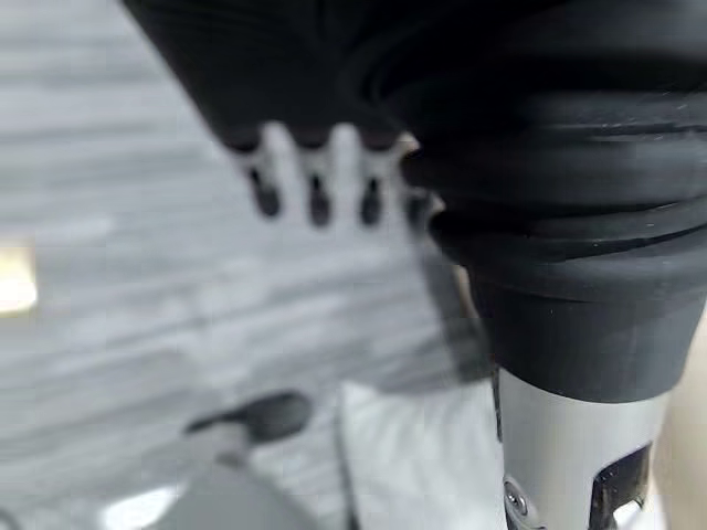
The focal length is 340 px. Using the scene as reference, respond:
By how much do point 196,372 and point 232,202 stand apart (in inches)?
11.65

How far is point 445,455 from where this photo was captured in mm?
409

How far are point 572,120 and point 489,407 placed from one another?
1.334ft

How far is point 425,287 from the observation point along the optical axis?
0.671 m

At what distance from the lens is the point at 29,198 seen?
531mm

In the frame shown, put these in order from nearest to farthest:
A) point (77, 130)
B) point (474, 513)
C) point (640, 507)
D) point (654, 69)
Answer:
point (654, 69), point (640, 507), point (474, 513), point (77, 130)

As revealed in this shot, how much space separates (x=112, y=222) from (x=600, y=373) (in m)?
0.667

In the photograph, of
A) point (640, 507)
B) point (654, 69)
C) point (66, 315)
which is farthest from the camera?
point (66, 315)

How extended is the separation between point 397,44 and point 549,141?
0.040 metres

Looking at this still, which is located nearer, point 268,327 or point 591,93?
point 591,93

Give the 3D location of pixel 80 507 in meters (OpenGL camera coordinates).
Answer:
(-0.365, -0.290, -0.446)

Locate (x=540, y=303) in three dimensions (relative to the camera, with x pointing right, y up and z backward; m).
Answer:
(0.044, -0.004, -0.085)

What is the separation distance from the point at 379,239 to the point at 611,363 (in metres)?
0.592

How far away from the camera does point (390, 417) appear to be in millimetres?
475

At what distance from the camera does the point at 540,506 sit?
0.129 m

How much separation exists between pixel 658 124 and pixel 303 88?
0.264 ft

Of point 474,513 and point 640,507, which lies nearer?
point 640,507

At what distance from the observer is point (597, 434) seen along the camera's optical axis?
89 mm

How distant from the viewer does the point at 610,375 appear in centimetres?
9.2

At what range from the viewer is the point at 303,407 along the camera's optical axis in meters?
0.544

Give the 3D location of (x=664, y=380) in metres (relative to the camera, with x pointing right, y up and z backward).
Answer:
(0.090, -0.028, -0.103)

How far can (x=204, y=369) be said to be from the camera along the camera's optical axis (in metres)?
0.530

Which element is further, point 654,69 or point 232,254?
point 232,254
